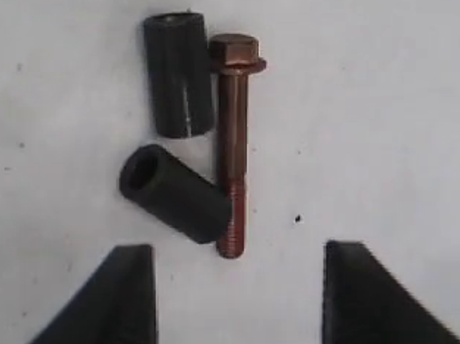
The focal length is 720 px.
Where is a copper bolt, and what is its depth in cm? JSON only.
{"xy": [235, 53], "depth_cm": 21.7}
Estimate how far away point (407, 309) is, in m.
0.09
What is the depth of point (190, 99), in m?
0.21
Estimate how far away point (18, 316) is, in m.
0.20
